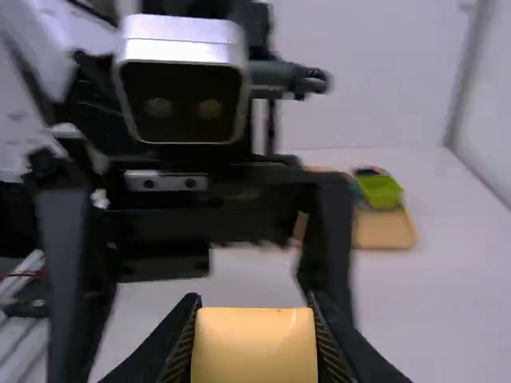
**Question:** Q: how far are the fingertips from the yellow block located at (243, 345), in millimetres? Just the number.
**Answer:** 19

